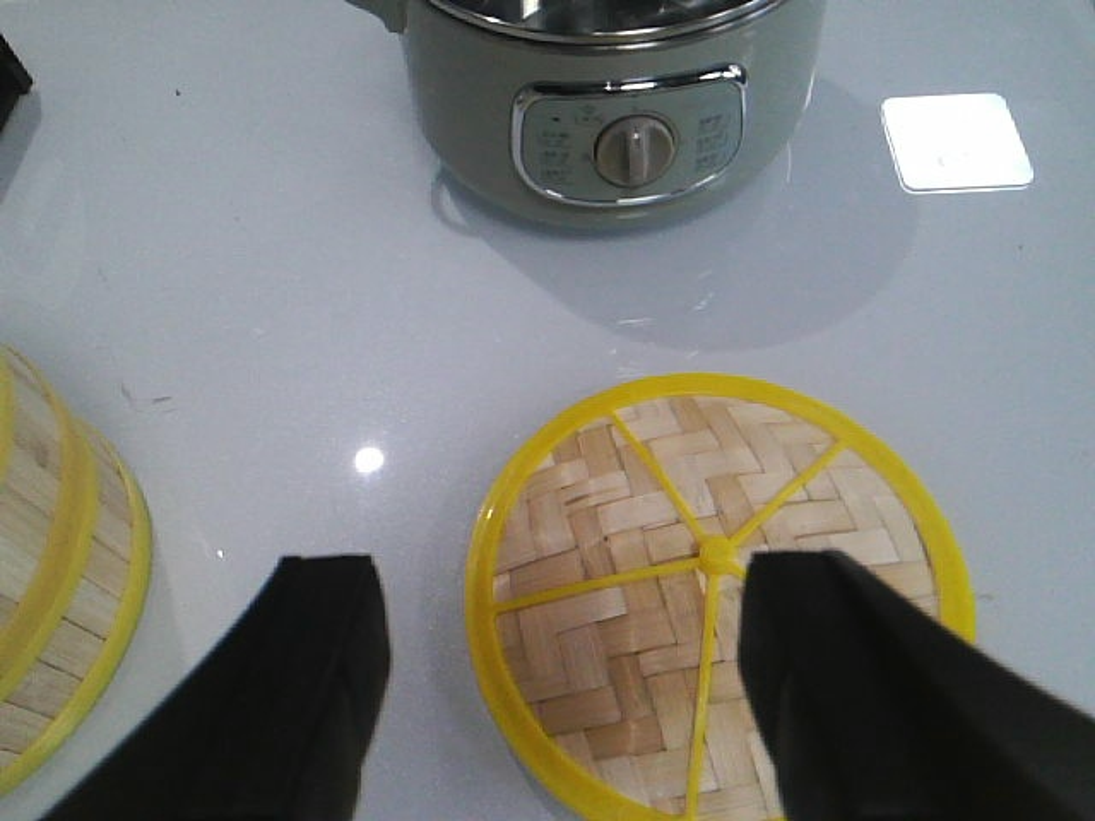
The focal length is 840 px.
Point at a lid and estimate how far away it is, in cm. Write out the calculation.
Position in the image: (621, 525)
Endpoints: (518, 757), (862, 431)
Span in the image = sqrt((862 - 518)^2 + (757 - 431)^2) = 474 px
True span: about 21.9 cm
Distance from the camera = focal length * true span / span in the image = 840 * 21.9 / 474 = 38.8 cm
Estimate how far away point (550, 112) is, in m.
0.416
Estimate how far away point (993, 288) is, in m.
0.477
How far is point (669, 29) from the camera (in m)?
0.390
